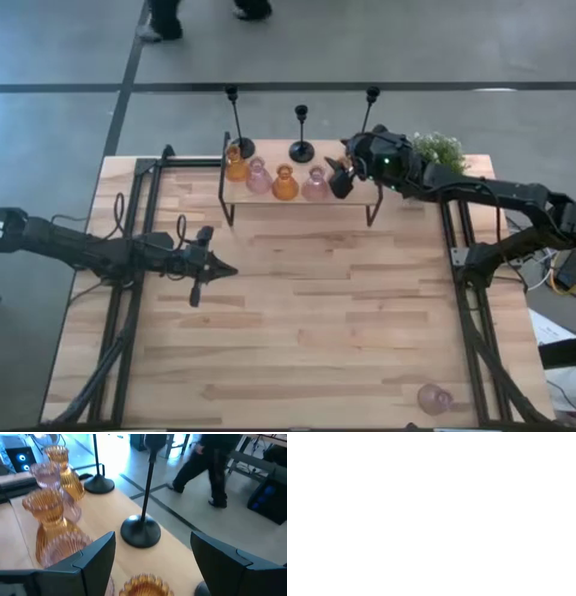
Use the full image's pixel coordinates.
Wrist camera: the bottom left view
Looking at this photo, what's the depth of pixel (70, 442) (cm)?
327.7
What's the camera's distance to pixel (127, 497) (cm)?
32.4
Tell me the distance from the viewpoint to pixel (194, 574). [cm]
20.6
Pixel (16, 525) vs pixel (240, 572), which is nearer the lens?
pixel (240, 572)
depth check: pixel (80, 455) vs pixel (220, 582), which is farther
pixel (80, 455)
